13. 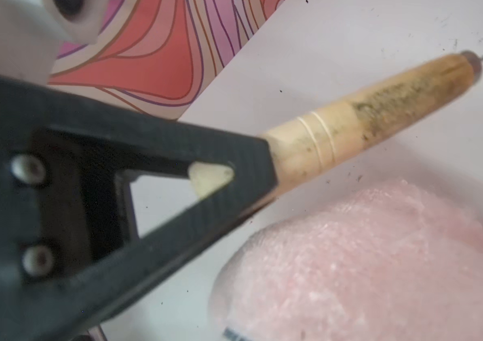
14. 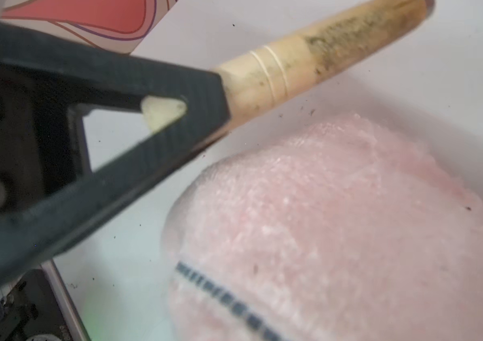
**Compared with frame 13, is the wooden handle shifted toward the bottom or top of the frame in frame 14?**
Top.

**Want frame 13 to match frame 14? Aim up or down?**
Down.

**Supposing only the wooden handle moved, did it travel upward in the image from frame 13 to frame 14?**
Yes.

